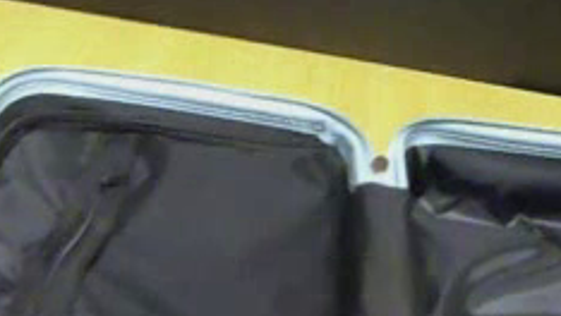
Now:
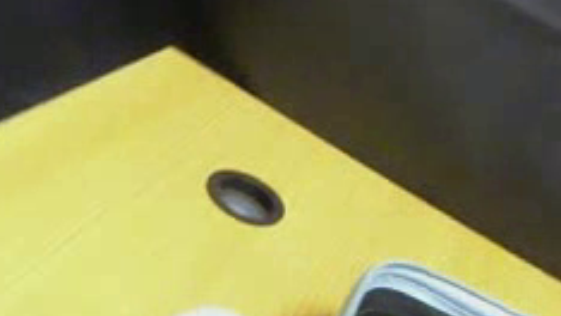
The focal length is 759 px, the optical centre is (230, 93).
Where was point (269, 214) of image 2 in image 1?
out of view
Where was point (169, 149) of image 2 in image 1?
out of view
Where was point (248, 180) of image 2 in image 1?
out of view
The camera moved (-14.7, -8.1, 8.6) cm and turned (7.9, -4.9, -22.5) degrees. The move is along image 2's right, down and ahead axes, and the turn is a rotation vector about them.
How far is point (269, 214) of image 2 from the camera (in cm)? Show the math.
In image 1: out of view, so can't triangulate
Depth ≈ 44.0 cm
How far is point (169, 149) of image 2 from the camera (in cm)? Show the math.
In image 1: out of view, so can't triangulate
Depth ≈ 45.5 cm
